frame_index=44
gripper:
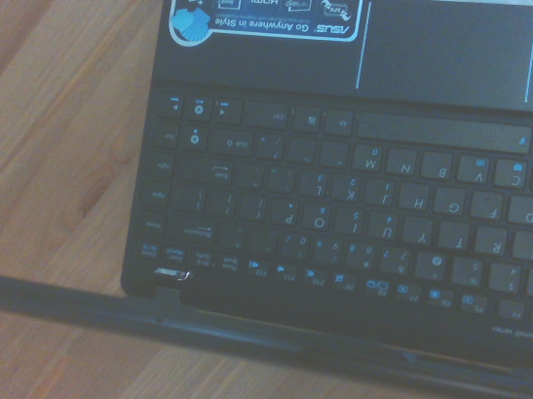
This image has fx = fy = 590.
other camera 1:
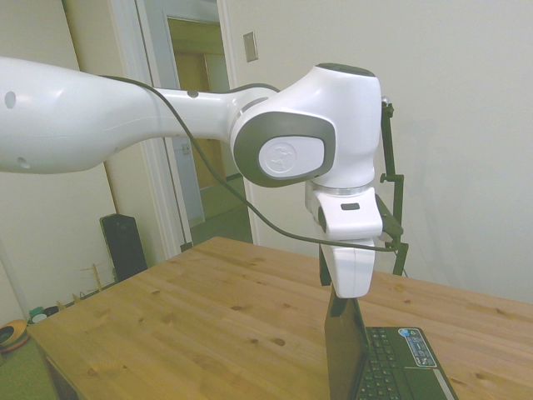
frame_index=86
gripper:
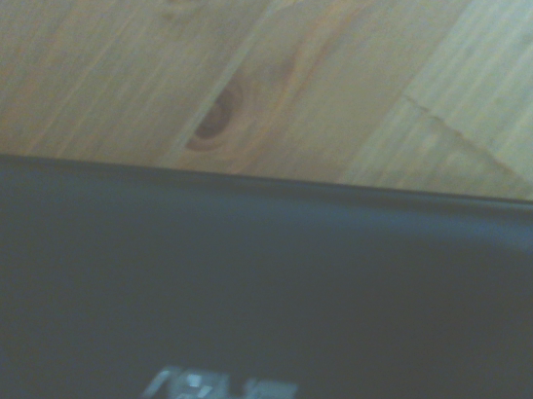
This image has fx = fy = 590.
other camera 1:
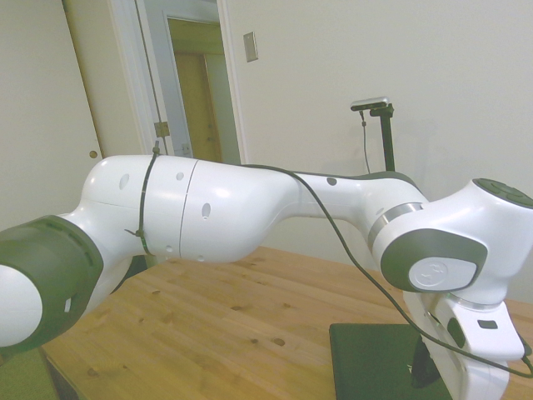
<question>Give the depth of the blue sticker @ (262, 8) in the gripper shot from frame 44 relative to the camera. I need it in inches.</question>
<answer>13.6 in</answer>
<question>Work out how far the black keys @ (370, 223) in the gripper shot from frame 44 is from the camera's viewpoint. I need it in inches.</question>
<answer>12.8 in</answer>
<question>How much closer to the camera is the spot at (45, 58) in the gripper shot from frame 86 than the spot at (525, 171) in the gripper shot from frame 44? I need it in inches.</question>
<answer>4.4 in</answer>
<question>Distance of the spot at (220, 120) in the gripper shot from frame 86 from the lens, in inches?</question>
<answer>7.5 in</answer>
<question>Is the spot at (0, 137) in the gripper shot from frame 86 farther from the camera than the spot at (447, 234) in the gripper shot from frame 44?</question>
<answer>no</answer>
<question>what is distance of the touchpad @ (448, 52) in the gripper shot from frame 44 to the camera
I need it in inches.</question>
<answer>12.7 in</answer>
